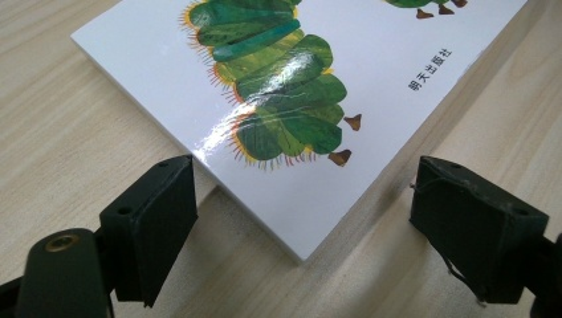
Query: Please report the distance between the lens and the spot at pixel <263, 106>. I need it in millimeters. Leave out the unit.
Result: 95
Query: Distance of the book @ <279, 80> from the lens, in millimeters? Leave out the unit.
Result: 100
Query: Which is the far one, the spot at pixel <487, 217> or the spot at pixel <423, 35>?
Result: spot at pixel <423, 35>
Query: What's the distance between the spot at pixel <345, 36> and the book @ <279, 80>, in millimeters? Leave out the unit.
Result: 32
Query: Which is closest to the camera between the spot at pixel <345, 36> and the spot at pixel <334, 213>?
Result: spot at pixel <334, 213>
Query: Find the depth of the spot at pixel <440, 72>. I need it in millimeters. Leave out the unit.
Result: 102
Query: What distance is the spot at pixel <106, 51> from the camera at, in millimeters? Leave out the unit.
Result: 106
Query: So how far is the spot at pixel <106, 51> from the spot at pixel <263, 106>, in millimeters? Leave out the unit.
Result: 64
